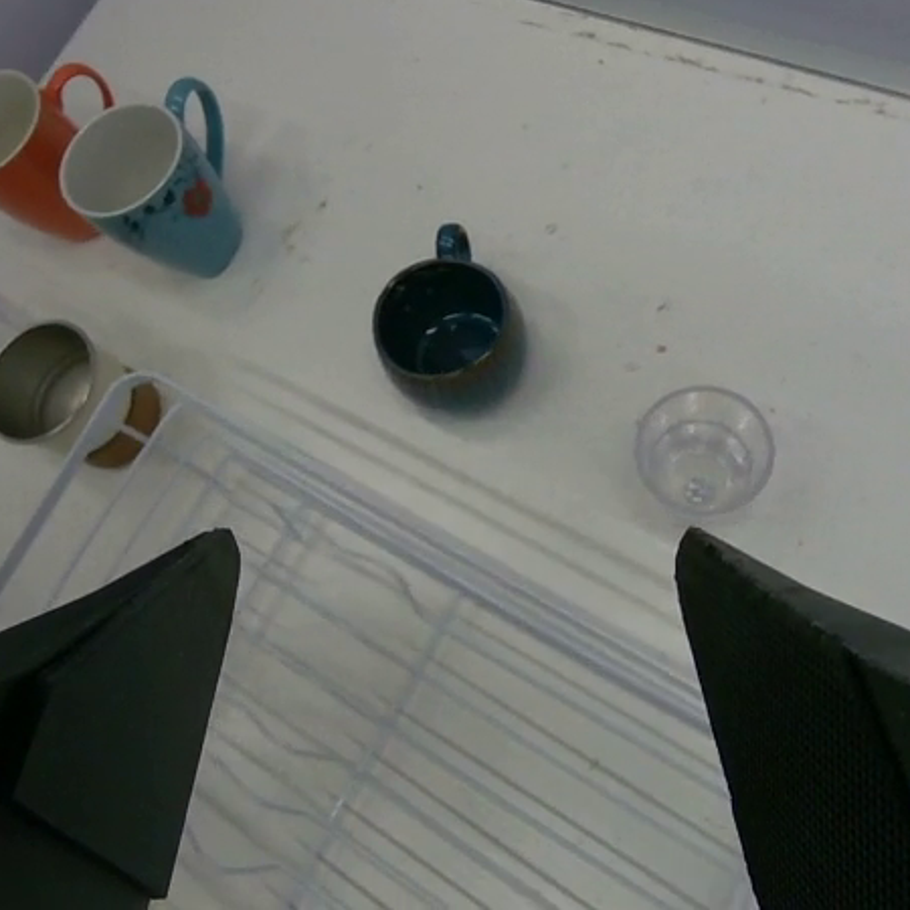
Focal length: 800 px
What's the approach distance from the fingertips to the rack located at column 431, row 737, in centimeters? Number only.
6.8
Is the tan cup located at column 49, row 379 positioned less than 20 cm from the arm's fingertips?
No
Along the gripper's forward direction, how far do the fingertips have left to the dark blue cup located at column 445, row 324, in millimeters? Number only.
284
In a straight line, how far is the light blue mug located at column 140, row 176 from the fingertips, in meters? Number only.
0.447
